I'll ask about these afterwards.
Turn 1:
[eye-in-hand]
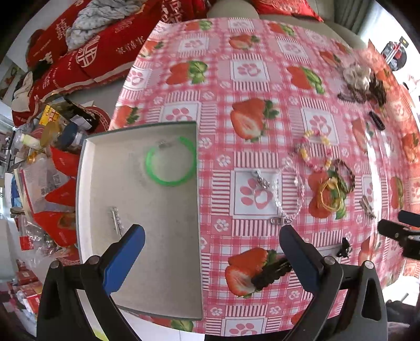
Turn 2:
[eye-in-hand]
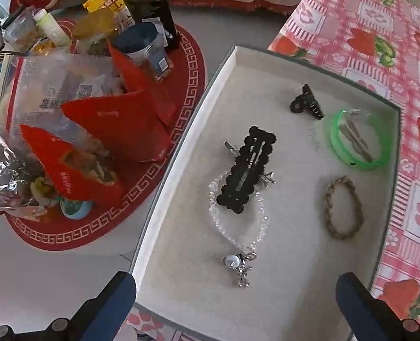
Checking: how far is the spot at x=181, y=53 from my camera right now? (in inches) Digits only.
23.6
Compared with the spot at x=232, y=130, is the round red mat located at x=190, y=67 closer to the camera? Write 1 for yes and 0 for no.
0
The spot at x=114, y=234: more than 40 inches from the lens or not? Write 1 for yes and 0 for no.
0
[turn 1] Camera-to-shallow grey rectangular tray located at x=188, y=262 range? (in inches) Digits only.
8.4
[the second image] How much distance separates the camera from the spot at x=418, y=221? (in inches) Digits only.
7.8
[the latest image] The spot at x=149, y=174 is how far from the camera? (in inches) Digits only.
19.4
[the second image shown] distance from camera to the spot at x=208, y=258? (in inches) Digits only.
8.5
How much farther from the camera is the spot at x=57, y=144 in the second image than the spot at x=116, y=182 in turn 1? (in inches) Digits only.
5.0
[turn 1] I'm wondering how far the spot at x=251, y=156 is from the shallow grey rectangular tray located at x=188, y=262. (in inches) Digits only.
7.2
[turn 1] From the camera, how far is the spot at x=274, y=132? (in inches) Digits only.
9.5
